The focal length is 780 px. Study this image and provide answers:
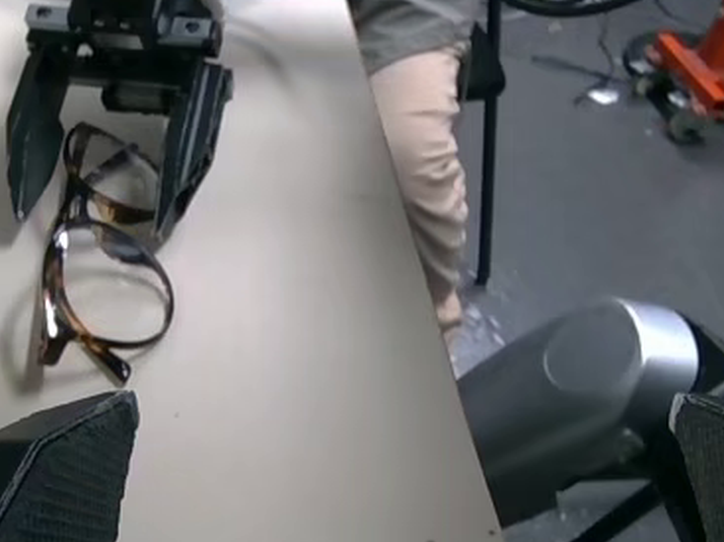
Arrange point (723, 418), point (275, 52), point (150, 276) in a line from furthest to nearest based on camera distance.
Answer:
point (275, 52), point (150, 276), point (723, 418)

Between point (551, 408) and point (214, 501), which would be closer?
point (214, 501)

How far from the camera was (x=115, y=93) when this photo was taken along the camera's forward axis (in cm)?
33.1

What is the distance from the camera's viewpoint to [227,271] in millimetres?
289

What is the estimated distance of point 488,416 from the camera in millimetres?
471

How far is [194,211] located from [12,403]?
11.0cm

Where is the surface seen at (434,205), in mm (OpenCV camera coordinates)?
(87, -77, 958)

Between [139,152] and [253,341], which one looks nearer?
[253,341]

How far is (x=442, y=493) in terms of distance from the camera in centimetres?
22.8

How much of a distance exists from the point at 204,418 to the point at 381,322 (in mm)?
75

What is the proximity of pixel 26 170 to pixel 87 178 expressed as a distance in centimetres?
3.0

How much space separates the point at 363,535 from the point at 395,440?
0.04 m

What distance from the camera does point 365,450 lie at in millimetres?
236

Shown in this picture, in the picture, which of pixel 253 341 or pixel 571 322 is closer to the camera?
pixel 253 341

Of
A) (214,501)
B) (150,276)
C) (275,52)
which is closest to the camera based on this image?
(214,501)

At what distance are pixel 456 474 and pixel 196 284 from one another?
0.379 ft

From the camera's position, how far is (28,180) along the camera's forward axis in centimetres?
29.5

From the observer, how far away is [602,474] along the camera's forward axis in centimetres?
46.7

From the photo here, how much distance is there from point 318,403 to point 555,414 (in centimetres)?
23.9

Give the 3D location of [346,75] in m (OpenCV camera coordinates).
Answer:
(-0.008, -0.099, 0.411)

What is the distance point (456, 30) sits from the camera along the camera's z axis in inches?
41.39

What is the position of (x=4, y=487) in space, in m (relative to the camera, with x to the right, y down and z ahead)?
(-0.032, 0.019, 0.067)

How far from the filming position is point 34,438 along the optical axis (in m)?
0.07
